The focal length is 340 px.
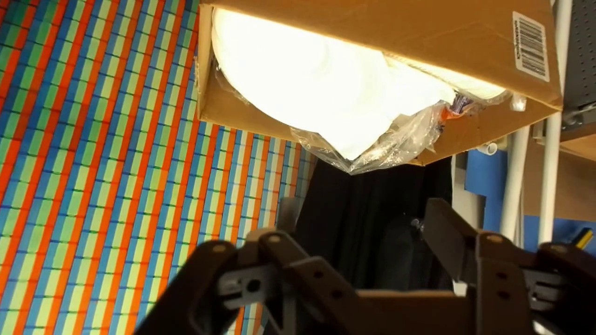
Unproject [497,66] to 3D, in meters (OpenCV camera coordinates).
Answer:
(0.205, -0.106, 0.353)

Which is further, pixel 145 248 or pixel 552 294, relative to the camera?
pixel 145 248

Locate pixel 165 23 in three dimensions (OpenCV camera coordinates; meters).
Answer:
(-0.275, -0.302, 0.705)

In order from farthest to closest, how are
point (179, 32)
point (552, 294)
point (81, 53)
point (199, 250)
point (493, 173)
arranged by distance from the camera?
point (493, 173), point (179, 32), point (81, 53), point (199, 250), point (552, 294)

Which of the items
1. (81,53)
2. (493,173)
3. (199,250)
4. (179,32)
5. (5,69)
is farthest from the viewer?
(493,173)

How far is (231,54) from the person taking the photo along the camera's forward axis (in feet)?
1.299

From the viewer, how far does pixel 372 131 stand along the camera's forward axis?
0.511 metres

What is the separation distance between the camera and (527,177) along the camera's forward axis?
1.143 m

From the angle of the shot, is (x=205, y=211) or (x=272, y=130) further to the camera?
(x=205, y=211)

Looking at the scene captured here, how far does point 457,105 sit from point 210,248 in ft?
1.596

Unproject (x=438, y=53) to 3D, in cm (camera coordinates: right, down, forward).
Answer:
(13.5, -11.3, 33.2)

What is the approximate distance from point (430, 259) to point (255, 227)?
40.3cm

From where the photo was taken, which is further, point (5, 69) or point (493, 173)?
point (493, 173)

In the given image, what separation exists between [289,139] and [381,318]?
0.497 metres

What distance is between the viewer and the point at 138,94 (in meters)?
0.654

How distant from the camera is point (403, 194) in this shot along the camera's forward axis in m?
0.745

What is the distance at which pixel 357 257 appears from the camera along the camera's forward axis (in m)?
0.663

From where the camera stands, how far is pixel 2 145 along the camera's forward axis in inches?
21.04

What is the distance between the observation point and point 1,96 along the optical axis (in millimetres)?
541

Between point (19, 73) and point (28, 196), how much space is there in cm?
20.1

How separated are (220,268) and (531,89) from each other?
1.279ft

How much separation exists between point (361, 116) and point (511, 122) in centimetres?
19.5

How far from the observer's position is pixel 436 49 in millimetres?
332
